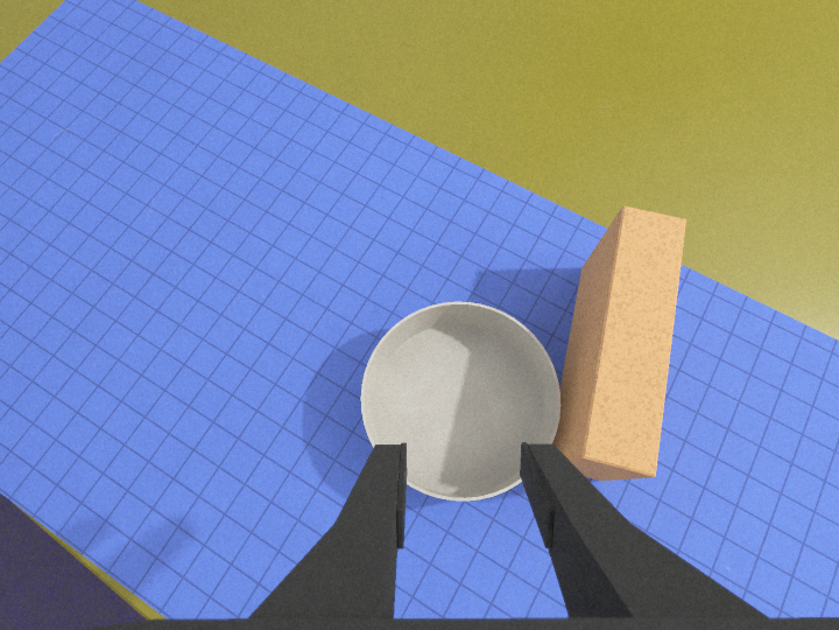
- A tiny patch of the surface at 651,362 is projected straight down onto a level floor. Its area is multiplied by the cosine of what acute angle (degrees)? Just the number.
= 0
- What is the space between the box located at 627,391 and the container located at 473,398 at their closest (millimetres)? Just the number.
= 4
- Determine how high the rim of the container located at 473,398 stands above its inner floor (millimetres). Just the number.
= 27
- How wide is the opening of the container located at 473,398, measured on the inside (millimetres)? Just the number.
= 85
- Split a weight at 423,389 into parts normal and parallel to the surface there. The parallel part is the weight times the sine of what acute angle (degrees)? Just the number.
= 0
